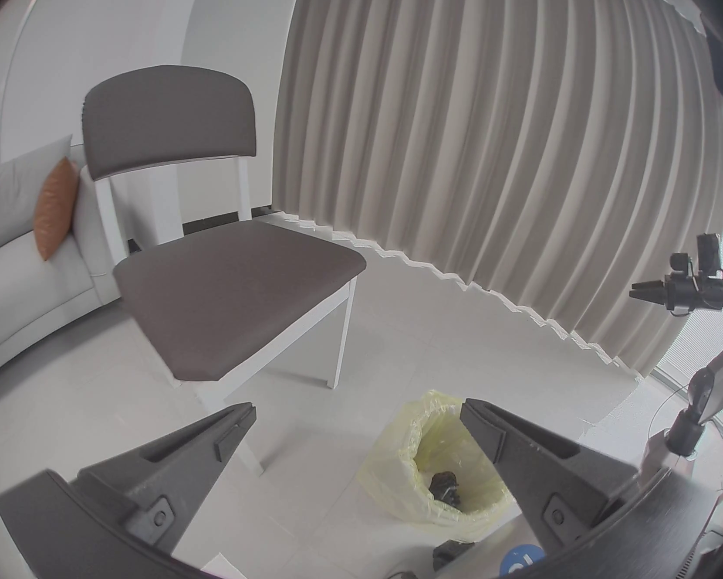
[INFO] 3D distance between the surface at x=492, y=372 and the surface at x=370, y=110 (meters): 1.72
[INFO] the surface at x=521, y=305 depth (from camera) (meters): 1.30
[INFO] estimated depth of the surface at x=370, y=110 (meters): 1.32
